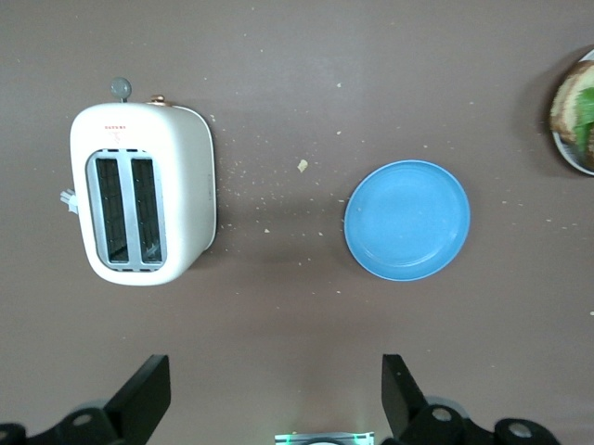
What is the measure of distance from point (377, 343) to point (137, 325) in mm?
434

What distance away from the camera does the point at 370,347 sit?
2.140ft

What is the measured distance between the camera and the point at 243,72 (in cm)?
53.4

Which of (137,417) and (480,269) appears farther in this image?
(480,269)

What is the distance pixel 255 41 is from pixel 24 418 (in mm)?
822

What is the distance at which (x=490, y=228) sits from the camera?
593 millimetres

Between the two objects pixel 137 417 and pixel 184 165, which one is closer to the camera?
pixel 137 417

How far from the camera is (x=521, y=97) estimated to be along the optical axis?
1.770 feet

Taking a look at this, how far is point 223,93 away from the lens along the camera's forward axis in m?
0.542

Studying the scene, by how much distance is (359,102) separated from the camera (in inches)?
21.40

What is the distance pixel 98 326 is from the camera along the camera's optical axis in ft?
2.123

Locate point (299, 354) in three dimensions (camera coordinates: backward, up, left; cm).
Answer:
(-65.8, -23.5, 0.1)

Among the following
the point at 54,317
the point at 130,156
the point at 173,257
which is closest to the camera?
the point at 130,156

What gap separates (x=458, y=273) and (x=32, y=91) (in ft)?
2.429

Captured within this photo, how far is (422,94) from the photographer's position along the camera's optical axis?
0.540 m

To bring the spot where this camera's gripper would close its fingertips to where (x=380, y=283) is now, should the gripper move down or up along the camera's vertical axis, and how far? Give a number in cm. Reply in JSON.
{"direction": "down", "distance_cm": 3.6}

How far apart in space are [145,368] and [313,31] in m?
0.516

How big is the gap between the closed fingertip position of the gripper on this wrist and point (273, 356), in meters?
0.527

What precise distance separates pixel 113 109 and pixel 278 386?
1.771ft

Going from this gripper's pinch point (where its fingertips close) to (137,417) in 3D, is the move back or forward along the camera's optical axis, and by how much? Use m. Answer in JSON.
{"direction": "back", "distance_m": 0.043}

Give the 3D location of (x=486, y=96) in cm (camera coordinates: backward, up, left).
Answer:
(-54.0, 19.6, -28.2)

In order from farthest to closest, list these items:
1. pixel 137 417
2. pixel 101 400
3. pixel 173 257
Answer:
1. pixel 101 400
2. pixel 173 257
3. pixel 137 417

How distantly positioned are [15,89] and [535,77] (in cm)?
78.4

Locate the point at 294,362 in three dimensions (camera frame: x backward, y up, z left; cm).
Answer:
(-66.2, -25.2, 1.0)

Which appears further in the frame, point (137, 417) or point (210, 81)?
point (210, 81)

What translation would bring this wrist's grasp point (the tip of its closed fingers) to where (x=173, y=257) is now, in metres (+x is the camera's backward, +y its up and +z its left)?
(-0.275, 0.025, 0.145)

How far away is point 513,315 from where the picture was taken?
0.633m
